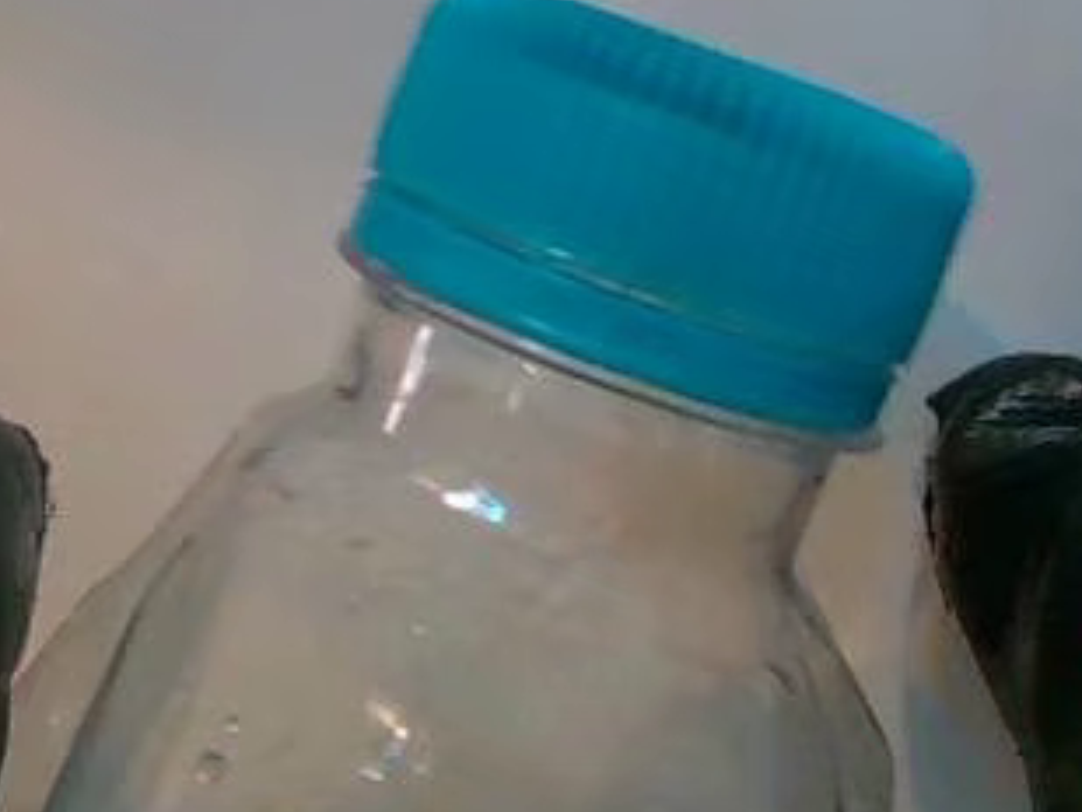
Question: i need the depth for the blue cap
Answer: 7.4 cm

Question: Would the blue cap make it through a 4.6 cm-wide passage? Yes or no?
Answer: Yes

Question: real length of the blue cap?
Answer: 3.3 cm

